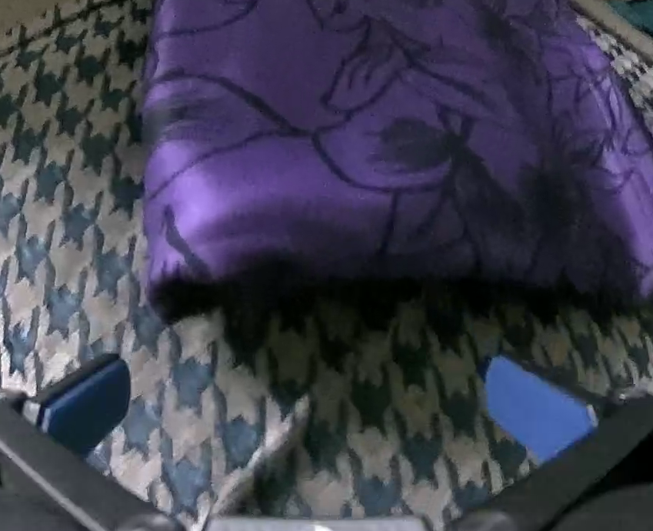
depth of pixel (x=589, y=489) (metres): 0.069
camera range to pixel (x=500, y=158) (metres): 0.208
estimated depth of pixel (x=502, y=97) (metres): 0.231
